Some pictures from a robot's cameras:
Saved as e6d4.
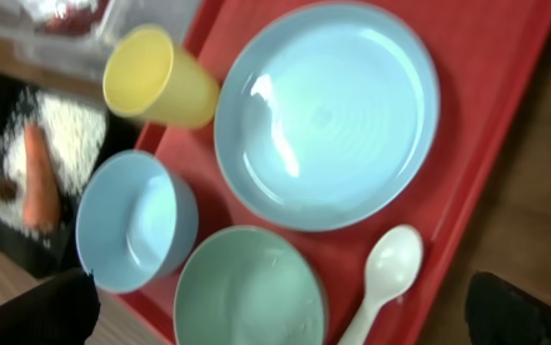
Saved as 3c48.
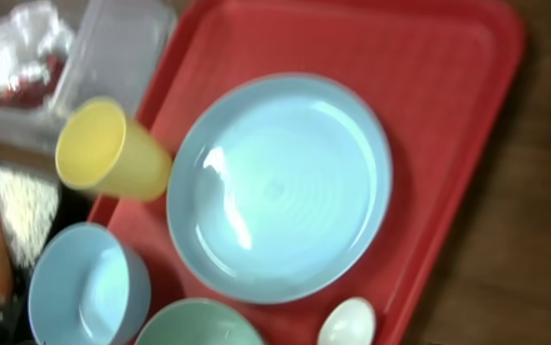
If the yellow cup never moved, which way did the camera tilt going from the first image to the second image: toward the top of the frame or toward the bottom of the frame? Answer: Toward the top of the frame.
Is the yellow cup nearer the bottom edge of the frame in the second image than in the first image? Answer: Yes.
